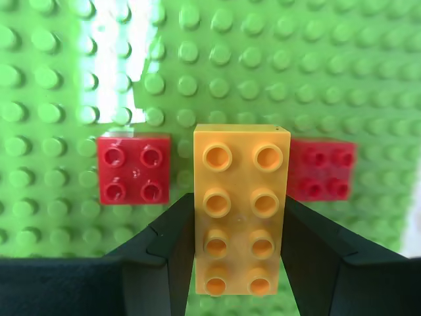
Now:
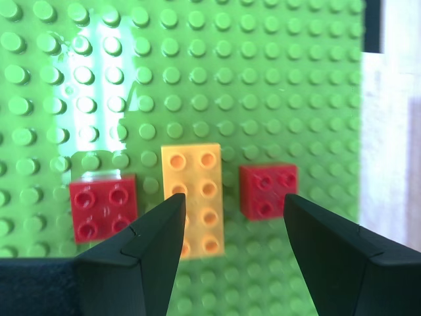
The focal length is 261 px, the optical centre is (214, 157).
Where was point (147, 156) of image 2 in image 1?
[184, 115]
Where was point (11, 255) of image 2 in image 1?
[31, 209]
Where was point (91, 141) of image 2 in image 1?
[123, 91]
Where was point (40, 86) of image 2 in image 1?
[69, 20]
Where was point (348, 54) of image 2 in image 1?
out of view
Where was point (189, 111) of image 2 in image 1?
[237, 67]
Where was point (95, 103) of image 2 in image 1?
[129, 46]
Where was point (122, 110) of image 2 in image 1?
[160, 59]
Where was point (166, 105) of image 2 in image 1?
[213, 55]
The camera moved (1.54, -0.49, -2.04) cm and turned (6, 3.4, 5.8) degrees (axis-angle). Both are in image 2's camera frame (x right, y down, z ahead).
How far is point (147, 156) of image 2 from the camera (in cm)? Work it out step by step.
Same point in image 1: (184, 115)
Lens distortion: small
With the camera's turn undone = (184, 115) rotated by (-6, -3.4, -5.8) degrees = (166, 146)
Shift in x = 166 - 147 = 19 px
Pixels from centre = 166 - 214 = -48 px
Depth = (focal length · move right - pixels from centre · move ahead) / shift = (261 · 1.54 - (-48) · (-2.04)) / 19 = (401.94 - 97.92) / 19 = 304.02 / 19 = 16.0 cm
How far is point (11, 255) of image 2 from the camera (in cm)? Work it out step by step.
Same point in image 1: (31, 209)
Lens distortion: small
With the camera's turn undone = (31, 209) rotated by (-6, -3.4, -5.8) degrees = (9, 262)
Shift in y = 262 - 255 = 7 px, too small to triangulate
Depth ≈ 14.7 cm
